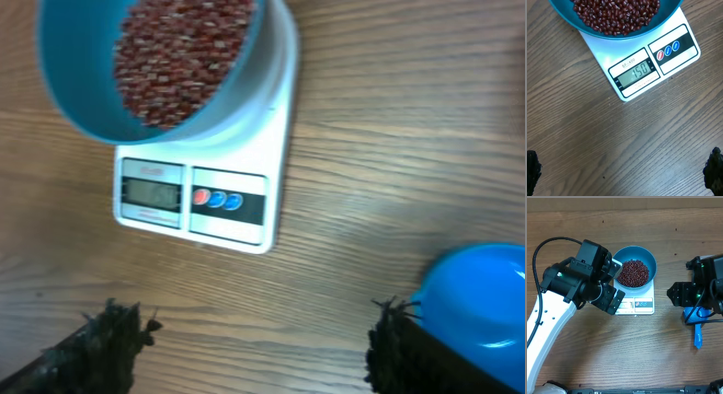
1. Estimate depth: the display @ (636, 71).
The display @ (636, 71) appears at a camera distance of 28.5 centimetres.
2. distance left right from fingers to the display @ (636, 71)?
To line the gripper up with the display @ (636, 71), it needs to move 1.7 centimetres right.
